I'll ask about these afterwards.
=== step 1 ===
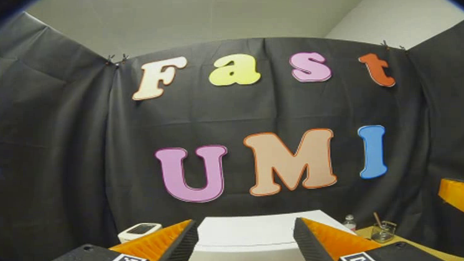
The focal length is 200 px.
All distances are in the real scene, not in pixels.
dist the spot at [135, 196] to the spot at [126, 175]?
101 mm
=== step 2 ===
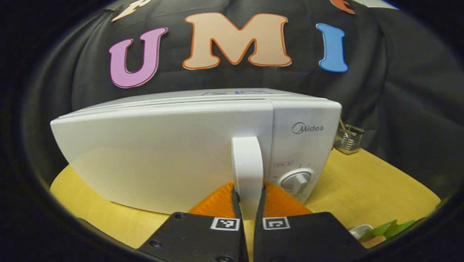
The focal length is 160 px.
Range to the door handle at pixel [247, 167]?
110 mm
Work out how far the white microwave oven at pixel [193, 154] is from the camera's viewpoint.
134 mm
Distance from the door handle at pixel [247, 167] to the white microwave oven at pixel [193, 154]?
53 mm
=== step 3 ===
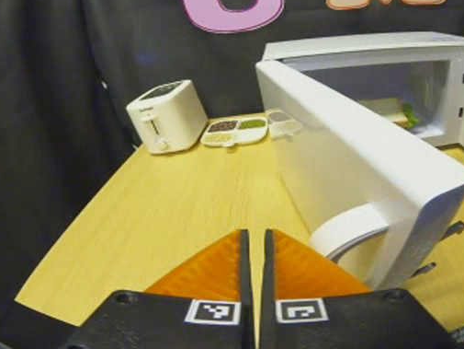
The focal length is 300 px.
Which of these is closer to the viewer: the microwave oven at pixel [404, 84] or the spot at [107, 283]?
The spot at [107, 283]
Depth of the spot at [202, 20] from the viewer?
662 mm
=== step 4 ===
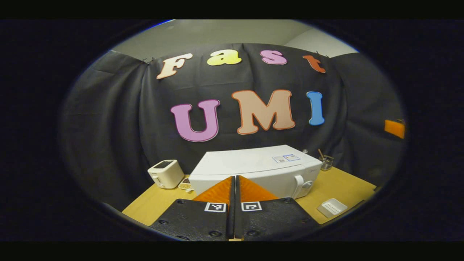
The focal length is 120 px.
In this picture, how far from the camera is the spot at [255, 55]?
564 mm
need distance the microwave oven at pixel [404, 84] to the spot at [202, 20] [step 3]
530 mm
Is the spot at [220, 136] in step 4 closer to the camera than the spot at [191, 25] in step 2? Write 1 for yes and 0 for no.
0
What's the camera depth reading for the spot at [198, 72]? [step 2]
470 mm
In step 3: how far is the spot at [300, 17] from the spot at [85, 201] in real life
834 mm
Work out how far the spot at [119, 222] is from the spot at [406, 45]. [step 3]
568 mm
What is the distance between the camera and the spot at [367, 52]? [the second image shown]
398 mm
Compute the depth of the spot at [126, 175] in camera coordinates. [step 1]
673 mm
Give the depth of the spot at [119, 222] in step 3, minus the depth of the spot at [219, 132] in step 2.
358 mm
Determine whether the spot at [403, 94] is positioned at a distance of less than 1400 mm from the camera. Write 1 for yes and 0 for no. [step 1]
1
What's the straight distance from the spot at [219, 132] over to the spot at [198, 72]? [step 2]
423 mm
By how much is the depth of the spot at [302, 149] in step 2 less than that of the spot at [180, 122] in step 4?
482 mm
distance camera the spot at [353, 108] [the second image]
528 mm
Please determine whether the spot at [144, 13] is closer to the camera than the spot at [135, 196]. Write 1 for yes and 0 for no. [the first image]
0
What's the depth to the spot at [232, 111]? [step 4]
625 mm
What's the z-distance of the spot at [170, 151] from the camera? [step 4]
649 mm
